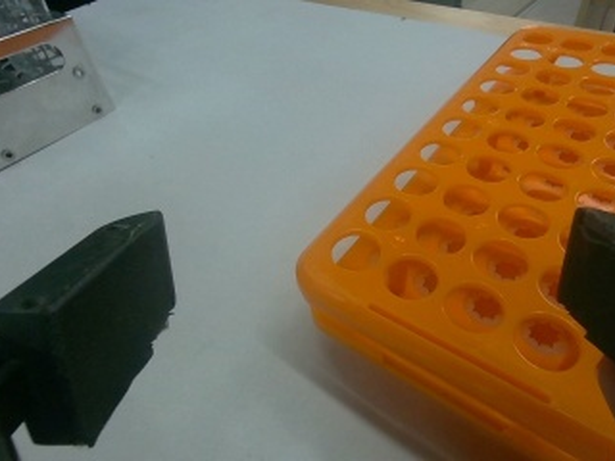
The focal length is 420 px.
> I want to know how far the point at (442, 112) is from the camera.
0.205 metres
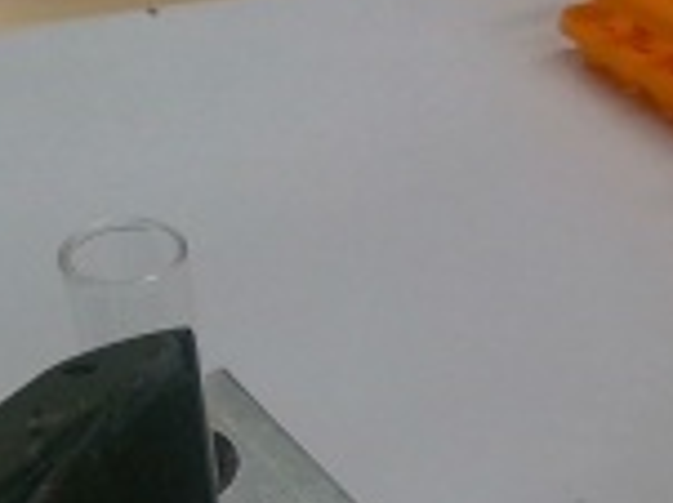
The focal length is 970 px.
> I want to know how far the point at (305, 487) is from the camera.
0.152 metres
